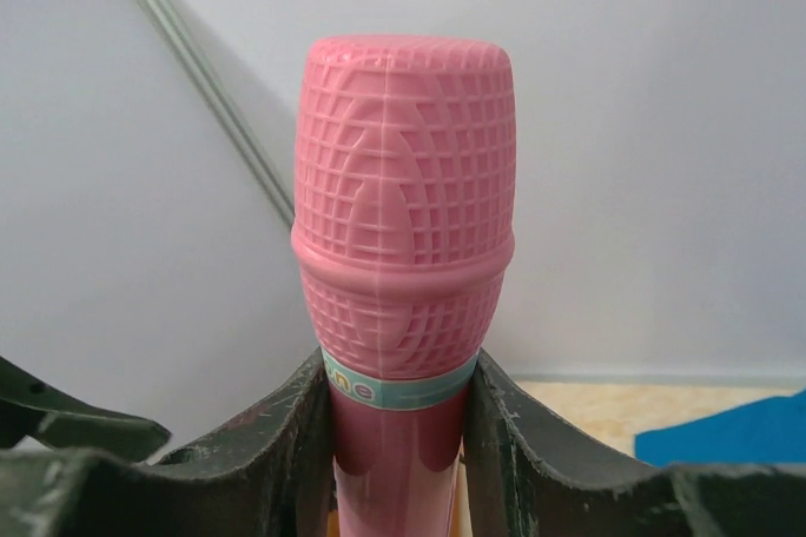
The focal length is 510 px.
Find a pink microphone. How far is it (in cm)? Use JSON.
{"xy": [403, 260], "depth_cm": 8.9}
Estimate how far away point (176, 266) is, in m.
0.79
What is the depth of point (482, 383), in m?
0.11
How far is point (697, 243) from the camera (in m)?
0.58
